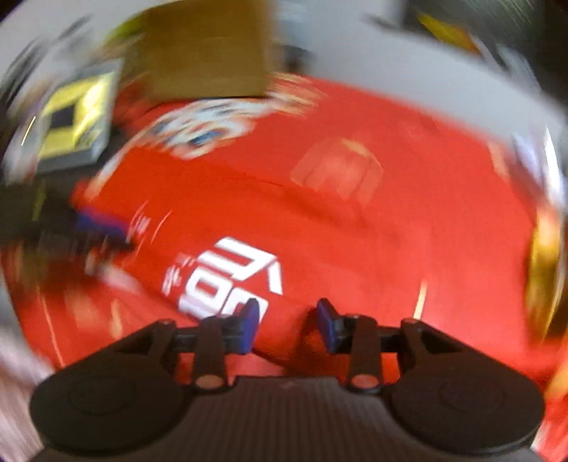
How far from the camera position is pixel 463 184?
0.31m

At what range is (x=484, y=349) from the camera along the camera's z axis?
0.17 m

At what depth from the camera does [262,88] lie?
1.501 feet

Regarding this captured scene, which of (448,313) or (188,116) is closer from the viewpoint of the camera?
(448,313)

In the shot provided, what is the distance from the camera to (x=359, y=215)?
0.26 m

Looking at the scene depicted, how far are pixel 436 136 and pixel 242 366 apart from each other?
471mm

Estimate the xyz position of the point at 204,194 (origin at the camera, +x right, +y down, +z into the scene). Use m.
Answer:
(-0.088, -0.052, 0.264)

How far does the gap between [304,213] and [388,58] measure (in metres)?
1.20

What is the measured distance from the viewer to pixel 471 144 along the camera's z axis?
395mm

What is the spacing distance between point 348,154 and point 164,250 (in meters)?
0.26

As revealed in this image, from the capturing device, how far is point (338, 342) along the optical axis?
97 millimetres

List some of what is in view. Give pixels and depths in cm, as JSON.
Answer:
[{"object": "bag", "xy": [320, 221], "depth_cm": 24.3}]

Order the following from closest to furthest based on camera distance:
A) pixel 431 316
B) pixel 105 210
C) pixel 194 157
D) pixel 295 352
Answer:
pixel 295 352, pixel 431 316, pixel 105 210, pixel 194 157

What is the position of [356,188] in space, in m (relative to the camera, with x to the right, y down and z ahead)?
(0.078, -0.064, 0.290)

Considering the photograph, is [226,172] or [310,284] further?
[226,172]

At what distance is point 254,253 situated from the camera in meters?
0.22

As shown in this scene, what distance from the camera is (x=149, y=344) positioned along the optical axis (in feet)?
0.24

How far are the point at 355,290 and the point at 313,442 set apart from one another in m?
0.17
